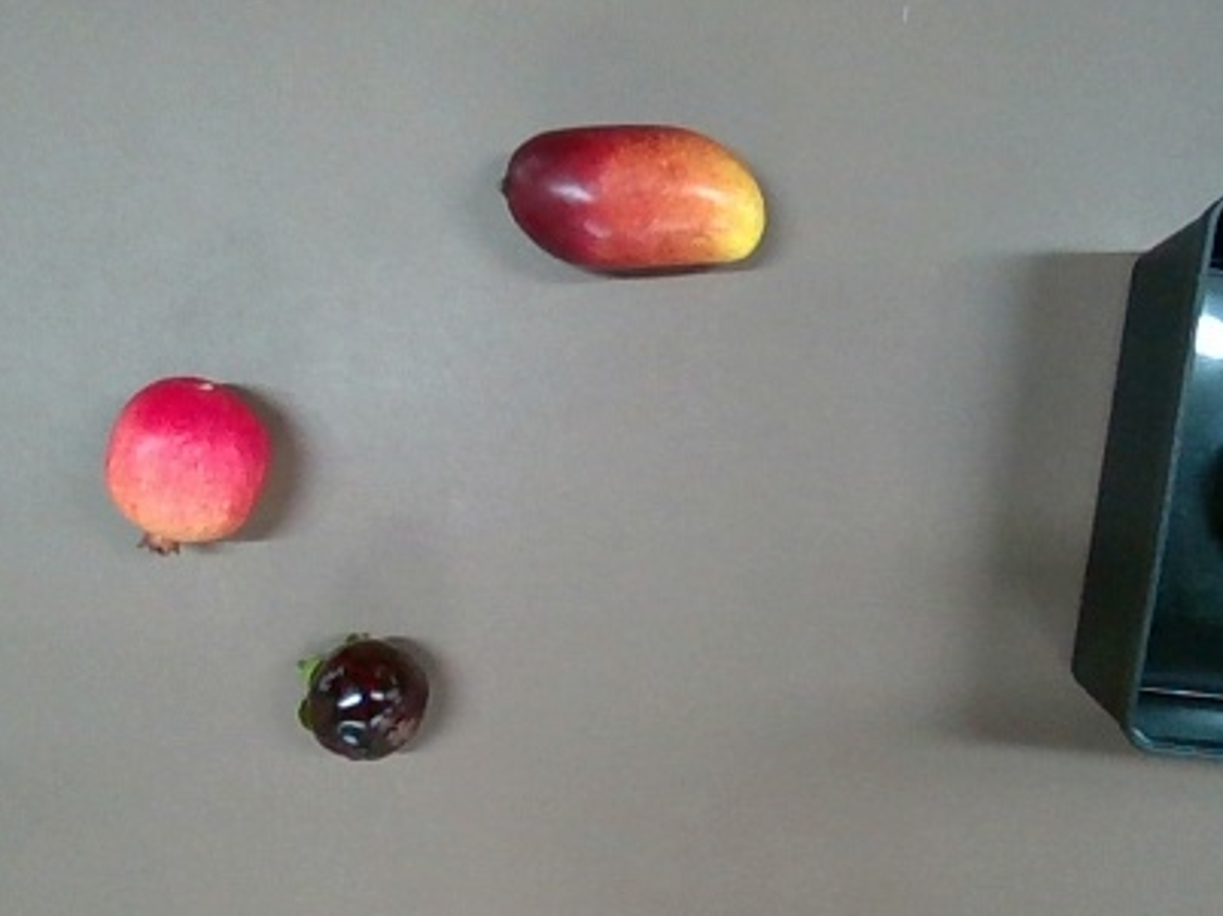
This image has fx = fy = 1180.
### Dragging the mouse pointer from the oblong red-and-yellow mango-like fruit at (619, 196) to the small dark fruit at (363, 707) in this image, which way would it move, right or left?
left

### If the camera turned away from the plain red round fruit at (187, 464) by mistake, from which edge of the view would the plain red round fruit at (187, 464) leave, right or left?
left

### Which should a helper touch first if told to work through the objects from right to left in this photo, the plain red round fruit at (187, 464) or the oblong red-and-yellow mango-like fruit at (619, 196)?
the oblong red-and-yellow mango-like fruit

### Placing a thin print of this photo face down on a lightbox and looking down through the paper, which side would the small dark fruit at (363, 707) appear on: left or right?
right

